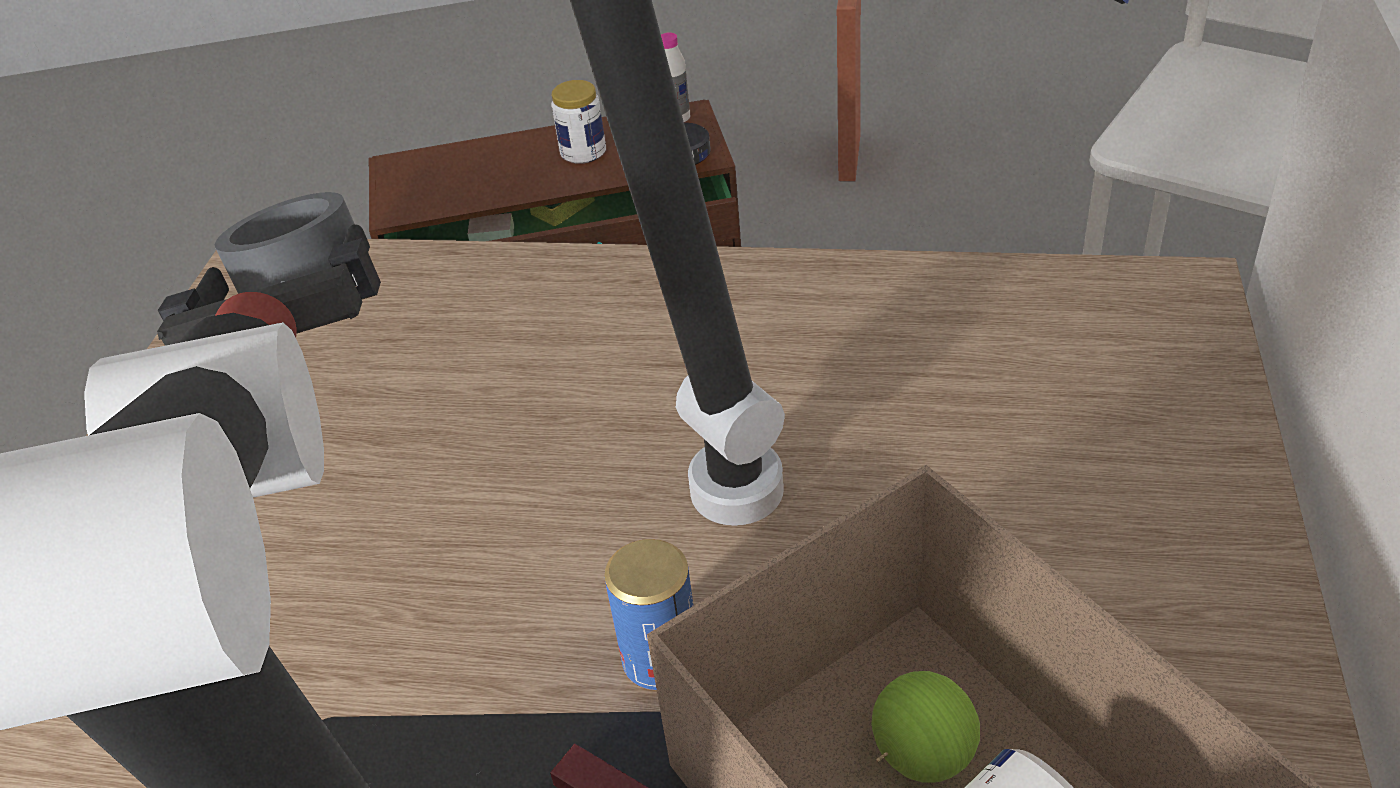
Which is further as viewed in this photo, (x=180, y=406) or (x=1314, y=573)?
(x=1314, y=573)

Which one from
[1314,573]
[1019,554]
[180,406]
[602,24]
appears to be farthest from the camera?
[1314,573]

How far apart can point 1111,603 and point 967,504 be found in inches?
8.68

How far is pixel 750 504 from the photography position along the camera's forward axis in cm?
116.8

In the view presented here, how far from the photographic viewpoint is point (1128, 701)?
0.90 meters

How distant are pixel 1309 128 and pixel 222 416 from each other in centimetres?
108.0

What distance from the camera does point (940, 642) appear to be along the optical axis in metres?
1.07

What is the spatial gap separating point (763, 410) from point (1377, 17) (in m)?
0.61

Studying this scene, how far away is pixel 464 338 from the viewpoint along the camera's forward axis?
1426 mm

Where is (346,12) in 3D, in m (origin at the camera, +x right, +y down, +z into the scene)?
(-0.965, -1.041, 3.497)

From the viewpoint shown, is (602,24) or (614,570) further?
(614,570)

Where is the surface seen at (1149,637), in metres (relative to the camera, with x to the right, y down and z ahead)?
(0.373, 0.202, 1.062)

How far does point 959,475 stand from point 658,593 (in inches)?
14.51

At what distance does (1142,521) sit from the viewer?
1154 millimetres

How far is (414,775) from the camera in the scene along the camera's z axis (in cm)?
102.2

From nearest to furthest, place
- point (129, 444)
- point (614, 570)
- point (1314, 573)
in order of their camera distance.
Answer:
point (129, 444), point (614, 570), point (1314, 573)

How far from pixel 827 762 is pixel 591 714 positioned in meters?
0.20

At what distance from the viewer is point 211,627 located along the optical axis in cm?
41.0

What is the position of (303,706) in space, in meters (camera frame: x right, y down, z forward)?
(-0.174, 0.137, 0.564)

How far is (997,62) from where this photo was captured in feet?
10.04

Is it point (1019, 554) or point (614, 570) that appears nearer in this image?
point (1019, 554)

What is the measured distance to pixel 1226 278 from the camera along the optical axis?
1.40m

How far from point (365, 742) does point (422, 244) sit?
2.300ft
